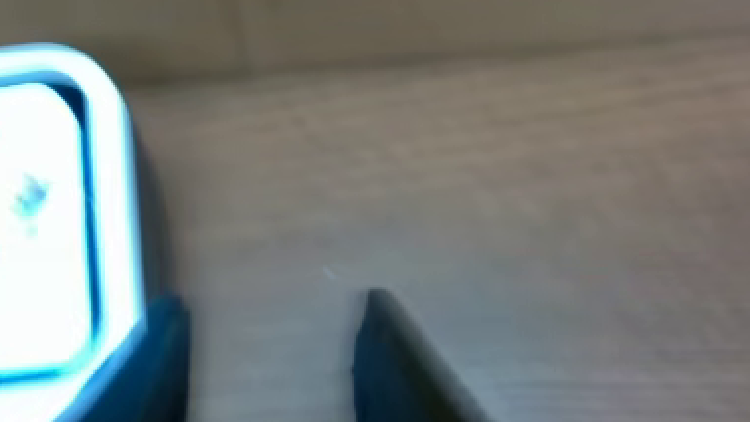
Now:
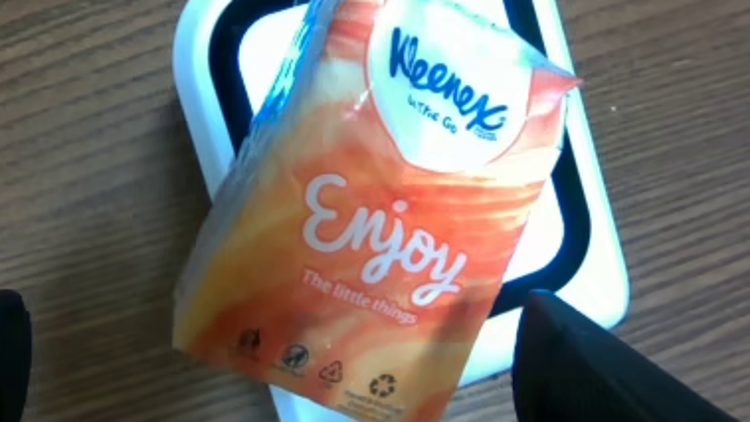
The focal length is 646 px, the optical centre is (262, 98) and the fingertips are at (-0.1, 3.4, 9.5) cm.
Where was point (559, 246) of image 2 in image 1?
[81, 345]
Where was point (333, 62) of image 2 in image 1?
out of view
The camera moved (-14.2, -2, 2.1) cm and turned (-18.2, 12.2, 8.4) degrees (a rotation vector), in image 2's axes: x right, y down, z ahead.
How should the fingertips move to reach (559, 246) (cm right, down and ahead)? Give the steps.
In image 1: (81, 345)
Lens distortion: small
Without the rotation = (81, 345) rotated by (18.2, -12.2, -8.4) degrees = (-35, 172)
Disparity in x = -35 - 559 = -594 px
Pixels from centre = -35 - 262 = -297 px
Depth = (focal length × move right - pixels from centre × move ahead) / disparity = (646 × (-14.2) - (-297) × 2.1) / (-594) = (-9173.2 - (-623.7)) / (-594) = -8549.5 / (-594) = 14.4 cm
Right of the camera = (x - centre x) × depth / focal length = (559 - 262) × 14.4 / 646 = 6.6 cm
Down from the camera = (y - centre y) × depth / focal length = (246 - 98) × 14.4 / 646 = 3.3 cm
Offset = (right, down, depth) - fingertips = (6.6, 3.3, 14.4) - (-0.1, 3.4, 9.5) = (6.7, -0.1, 4.9) cm
Between the fingers? no
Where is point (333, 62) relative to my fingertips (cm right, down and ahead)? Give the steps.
In image 1: out of view, so can't triangulate
Depth by eye ≈ 10.0 cm
Right of the camera = (x - centre x) × depth / focal length = (333 - 262) × 10.0 / 646 = 1.1 cm
Down from the camera = (y - centre y) × depth / focal length = (62 - 98) × 10.0 / 646 = -0.6 cm
Offset = (right, down, depth) - fingertips = (1.1, -0.6, 10.0) - (-0.1, 3.4, 9.5) = (1.2, -4.0, 0.5) cm
Between the fingers? no
